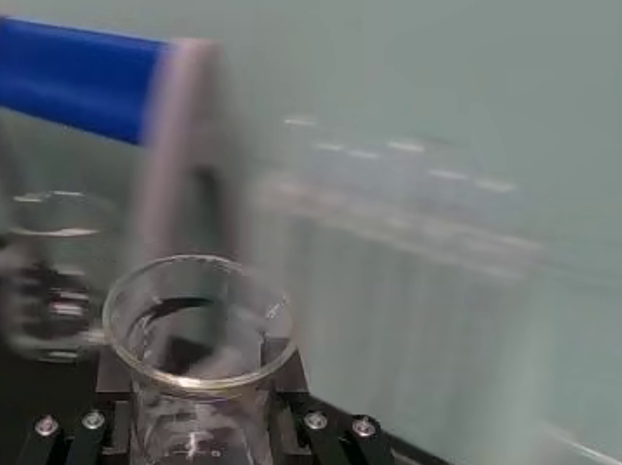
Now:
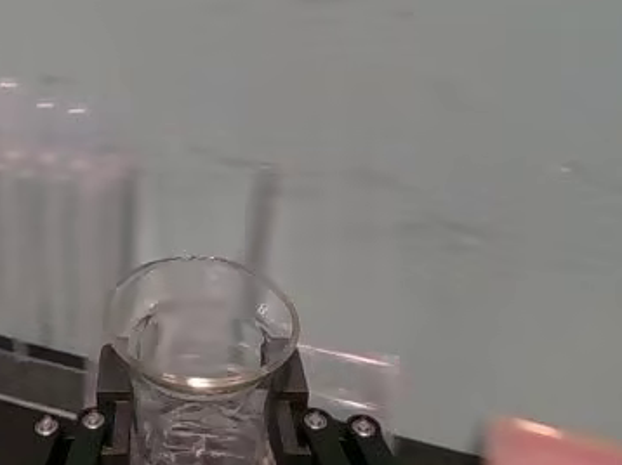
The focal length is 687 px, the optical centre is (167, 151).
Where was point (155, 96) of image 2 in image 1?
[574, 176]
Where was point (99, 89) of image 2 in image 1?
[498, 159]
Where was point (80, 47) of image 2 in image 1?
[481, 110]
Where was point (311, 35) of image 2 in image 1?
out of view
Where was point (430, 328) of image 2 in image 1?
out of view
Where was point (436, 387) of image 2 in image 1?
out of view
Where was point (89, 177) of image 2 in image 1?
[491, 265]
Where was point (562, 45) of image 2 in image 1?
out of view
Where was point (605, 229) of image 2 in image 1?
out of view
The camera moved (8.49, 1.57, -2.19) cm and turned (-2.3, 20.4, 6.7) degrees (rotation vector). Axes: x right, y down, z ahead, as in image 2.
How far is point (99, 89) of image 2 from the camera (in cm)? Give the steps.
Match in image 1: (498, 159)
Lens distortion: small
Corrected for the turn = (498, 159) rotated by (2.3, -20.4, -6.7) degrees = (229, 110)
Disparity in x = 229 - 99 = 130 px
Pixels from centre = 229 - 167 = 62 px
Depth = (focal length * move right - pixels from centre * move ahead) / disparity = (687 * 8.49 - 62 * (-2.19)) / 130 = (5832.63 - (-135.78)) / 130 = 5968.41 / 130 = 45.9 cm
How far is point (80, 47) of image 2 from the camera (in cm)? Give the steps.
Match in image 1: (481, 110)
Lens distortion: small
Corrected for the turn = (481, 110) rotated by (2.3, -20.4, -6.7) degrees = (210, 67)
Disparity in x = 210 - 80 = 130 px
Pixels from centre = 210 - 167 = 43 px
Depth = (focal length * move right - pixels from centre * move ahead) / disparity = (687 * 8.49 - 43 * (-2.19)) / 130 = (5832.63 - (-94.17)) / 130 = 5926.8 / 130 = 45.6 cm
